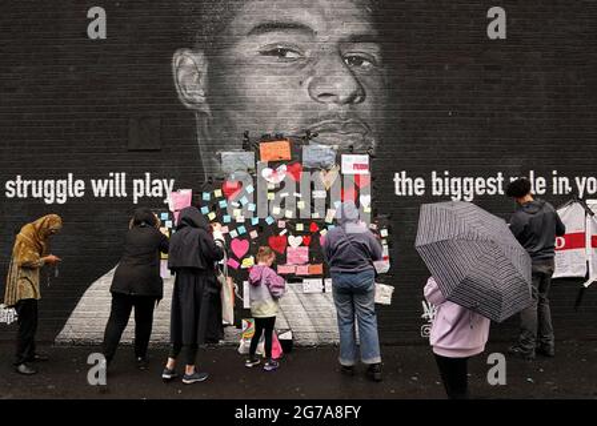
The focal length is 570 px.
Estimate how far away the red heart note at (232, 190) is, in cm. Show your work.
Endpoints: (222, 187), (242, 187)
True size ~ 24.7 cm
Size in pixels = 242 - 222 = 20 px
Distance = focal length * true size / size in pixels = 570 * 24.7 / 20 = 704.0 cm
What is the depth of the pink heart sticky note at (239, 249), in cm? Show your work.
Endpoints: (239, 238), (239, 258)
True size ~ 24.7 cm
Size in pixels = 258 - 238 = 20 px
Distance = focal length * true size / size in pixels = 570 * 24.7 / 20 = 704.0 cm
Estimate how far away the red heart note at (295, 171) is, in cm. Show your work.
Endpoints: (297, 162), (297, 181)
True size ~ 24.0 cm
Size in pixels = 181 - 162 = 19 px
Distance = focal length * true size / size in pixels = 570 * 24.0 / 19 = 720.0 cm
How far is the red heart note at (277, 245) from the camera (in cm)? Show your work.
Endpoints: (278, 234), (278, 253)
True size ~ 22.8 cm
Size in pixels = 253 - 234 = 19 px
Distance = focal length * true size / size in pixels = 570 * 22.8 / 19 = 684.0 cm
